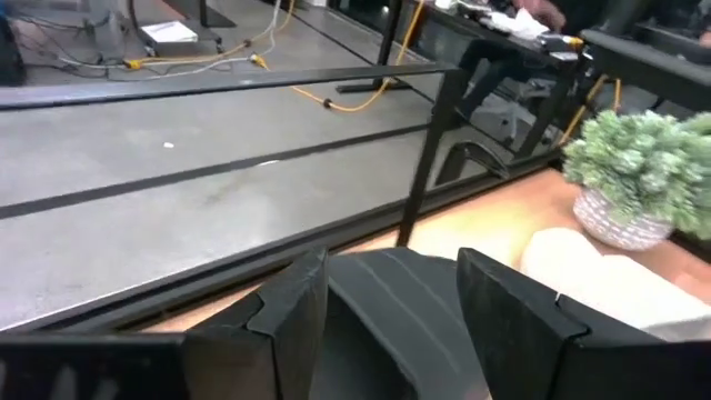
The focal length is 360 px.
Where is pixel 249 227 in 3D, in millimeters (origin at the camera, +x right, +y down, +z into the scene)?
(-455, 97, 1493)

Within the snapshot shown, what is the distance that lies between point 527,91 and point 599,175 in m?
2.719

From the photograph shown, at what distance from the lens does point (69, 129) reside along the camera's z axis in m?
1.770

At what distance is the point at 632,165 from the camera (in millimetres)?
341

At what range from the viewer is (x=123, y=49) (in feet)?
8.376

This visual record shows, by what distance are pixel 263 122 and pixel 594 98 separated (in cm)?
195.0

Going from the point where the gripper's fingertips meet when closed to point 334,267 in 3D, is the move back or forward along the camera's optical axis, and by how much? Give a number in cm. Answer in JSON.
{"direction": "forward", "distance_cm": 5.1}

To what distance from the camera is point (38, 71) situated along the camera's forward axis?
2.180m

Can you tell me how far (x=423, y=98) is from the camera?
3.032m

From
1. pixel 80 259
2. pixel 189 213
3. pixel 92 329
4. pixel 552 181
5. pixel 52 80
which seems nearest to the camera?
pixel 92 329

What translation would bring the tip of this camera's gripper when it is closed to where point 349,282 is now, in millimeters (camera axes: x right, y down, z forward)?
(-14, 15, 45)

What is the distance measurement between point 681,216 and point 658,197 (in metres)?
0.027

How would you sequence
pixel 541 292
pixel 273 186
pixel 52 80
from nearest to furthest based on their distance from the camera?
pixel 541 292 → pixel 273 186 → pixel 52 80

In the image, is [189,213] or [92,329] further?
[189,213]

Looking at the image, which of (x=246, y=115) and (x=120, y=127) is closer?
(x=120, y=127)

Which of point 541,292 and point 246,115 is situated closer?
point 541,292

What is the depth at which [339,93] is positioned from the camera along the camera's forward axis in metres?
2.744

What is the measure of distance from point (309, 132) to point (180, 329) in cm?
204.4

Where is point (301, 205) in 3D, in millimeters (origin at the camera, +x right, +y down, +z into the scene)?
(-265, 5, 1667)

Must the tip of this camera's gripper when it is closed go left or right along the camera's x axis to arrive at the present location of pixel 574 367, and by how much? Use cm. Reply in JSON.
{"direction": "right", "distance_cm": 2.3}

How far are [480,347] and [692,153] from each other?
1.273 ft

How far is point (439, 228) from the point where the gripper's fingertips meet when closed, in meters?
0.269

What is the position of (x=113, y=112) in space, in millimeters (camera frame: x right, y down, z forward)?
(-1345, -500, 1955)

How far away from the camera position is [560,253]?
1.032 ft

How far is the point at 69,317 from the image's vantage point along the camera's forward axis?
0.705 feet

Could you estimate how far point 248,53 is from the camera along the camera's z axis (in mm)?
2990

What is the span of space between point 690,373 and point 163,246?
59.92 inches
